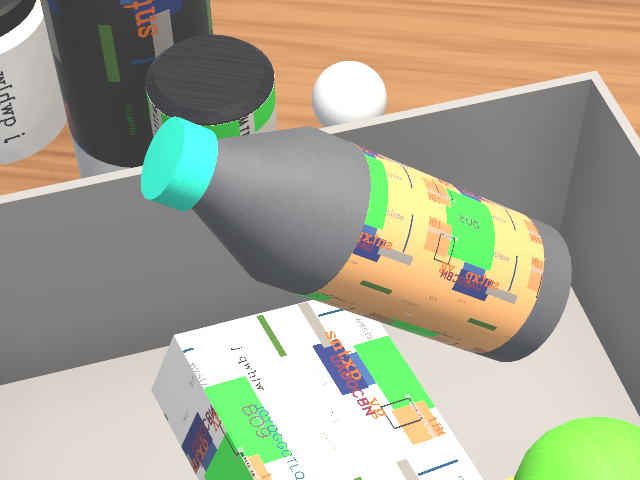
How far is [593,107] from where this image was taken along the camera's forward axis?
1.761ft

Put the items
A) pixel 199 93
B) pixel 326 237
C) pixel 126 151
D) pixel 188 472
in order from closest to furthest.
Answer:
pixel 326 237, pixel 199 93, pixel 188 472, pixel 126 151

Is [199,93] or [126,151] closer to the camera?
[199,93]

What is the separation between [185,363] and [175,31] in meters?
0.172

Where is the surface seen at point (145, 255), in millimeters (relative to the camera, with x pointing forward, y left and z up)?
(537, 74, -7)

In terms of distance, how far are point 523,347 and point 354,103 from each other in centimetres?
20.2

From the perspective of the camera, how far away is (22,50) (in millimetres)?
618

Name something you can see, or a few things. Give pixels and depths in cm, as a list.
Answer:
- ball [348,94]: 65.0 cm

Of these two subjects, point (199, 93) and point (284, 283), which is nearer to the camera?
point (284, 283)

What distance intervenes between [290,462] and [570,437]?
0.096m

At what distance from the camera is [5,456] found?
552 millimetres

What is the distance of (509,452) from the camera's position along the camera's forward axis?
0.551m

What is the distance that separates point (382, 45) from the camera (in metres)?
0.727

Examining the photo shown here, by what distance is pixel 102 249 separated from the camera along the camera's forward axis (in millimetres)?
526

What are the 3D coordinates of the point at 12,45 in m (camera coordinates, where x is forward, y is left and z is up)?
(0.612, 0.149, 0.094)

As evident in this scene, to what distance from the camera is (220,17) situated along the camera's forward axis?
2.441 ft

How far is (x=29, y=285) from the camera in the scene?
20.88 inches

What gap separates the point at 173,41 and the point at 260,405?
190mm
